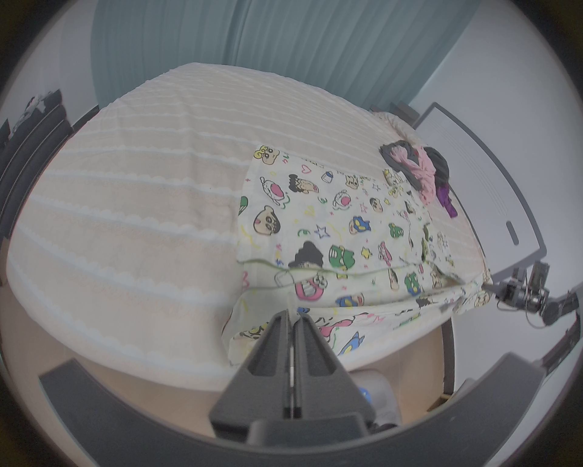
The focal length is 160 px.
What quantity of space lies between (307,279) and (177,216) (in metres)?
0.191

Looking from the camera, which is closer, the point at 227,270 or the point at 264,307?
the point at 264,307

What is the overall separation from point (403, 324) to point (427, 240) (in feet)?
0.903

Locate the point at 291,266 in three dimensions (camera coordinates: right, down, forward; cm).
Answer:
(0.1, 4.1, 19.3)

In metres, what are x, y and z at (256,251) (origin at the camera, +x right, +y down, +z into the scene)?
(-0.042, 0.022, 0.190)

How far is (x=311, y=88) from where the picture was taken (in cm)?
78.6

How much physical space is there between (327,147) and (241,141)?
238 millimetres

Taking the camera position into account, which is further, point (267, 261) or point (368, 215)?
point (368, 215)

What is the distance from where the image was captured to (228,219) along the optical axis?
0.208 meters

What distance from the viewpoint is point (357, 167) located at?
404mm

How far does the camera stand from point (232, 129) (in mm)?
313

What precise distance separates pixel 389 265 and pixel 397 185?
0.300 metres

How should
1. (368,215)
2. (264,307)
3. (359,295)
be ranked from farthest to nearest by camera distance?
(368,215) → (359,295) → (264,307)

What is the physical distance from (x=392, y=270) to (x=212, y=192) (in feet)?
1.064

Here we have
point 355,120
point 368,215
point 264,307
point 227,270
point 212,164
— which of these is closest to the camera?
point 264,307

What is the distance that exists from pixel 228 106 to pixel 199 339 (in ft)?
1.773

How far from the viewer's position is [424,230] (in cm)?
37.6

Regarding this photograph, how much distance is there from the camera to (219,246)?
0.186 metres

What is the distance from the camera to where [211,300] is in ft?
0.500

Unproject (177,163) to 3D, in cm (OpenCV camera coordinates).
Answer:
(-19.5, -12.2, 22.3)

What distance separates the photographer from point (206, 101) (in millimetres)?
357

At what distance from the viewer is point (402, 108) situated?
44.26 inches

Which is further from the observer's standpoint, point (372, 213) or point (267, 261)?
point (372, 213)
